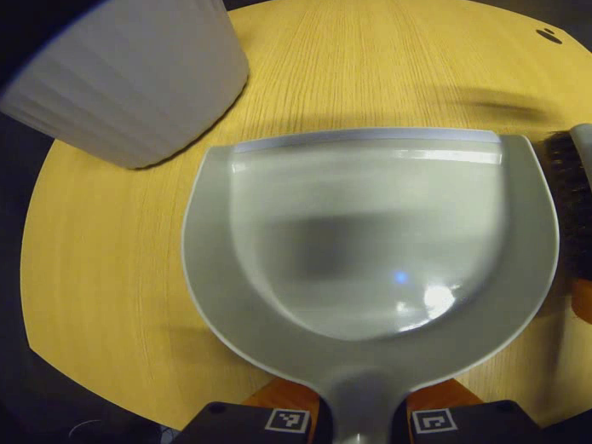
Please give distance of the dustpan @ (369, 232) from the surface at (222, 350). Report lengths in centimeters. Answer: 11.1
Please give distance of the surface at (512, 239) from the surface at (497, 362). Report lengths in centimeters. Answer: 7.5
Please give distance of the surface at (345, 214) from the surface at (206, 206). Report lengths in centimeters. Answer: 7.2
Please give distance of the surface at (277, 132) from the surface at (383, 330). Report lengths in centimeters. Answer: 13.8
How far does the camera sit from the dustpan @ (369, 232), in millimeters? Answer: 126
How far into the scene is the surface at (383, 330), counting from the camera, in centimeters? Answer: 11.3
